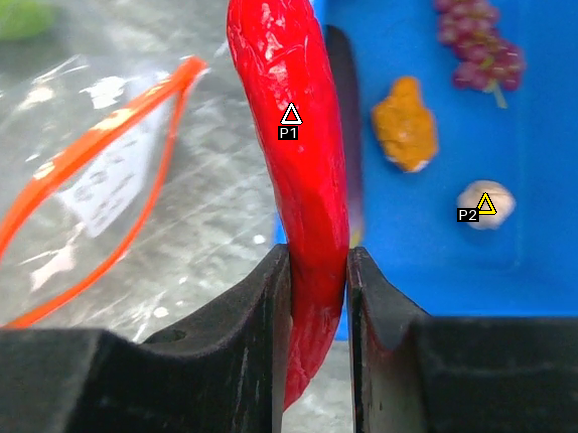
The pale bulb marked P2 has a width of 4.6 cm.
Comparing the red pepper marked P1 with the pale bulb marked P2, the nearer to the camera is the red pepper.
